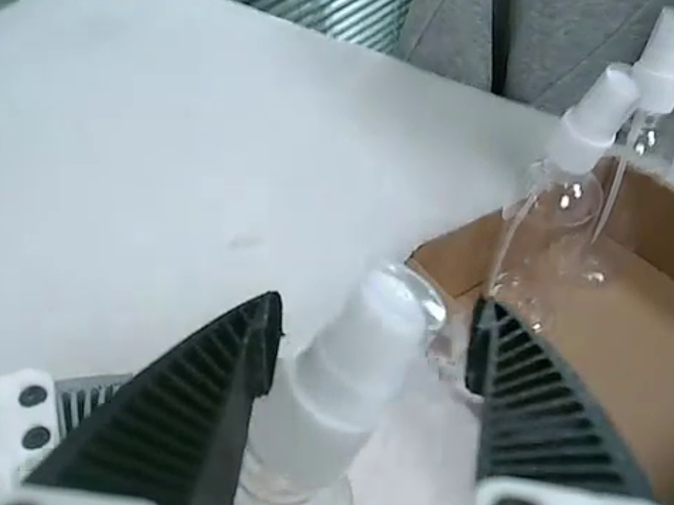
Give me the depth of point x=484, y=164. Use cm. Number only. 47.0
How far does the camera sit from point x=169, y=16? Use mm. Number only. 598
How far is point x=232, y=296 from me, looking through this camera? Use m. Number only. 0.368
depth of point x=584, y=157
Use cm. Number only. 29.5
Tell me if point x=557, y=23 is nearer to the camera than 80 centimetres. yes
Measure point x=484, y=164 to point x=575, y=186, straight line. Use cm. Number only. 15.5
